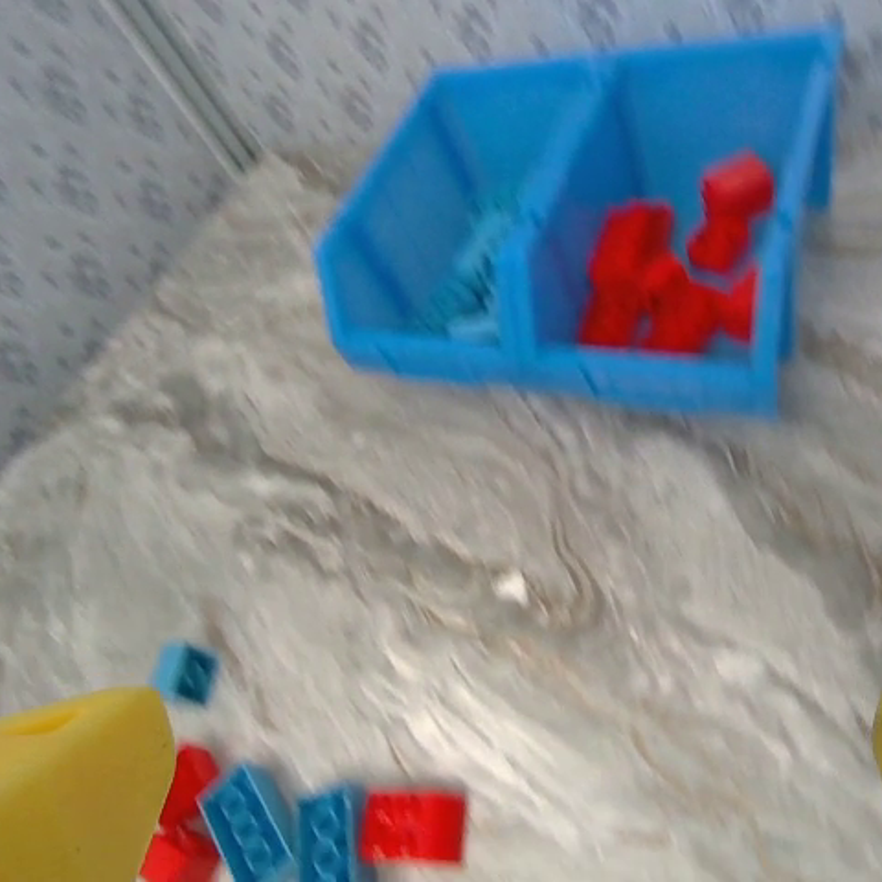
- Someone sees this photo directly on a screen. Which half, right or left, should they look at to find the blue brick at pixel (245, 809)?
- Left.
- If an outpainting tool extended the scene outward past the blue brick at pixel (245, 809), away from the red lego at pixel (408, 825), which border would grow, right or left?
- Left.
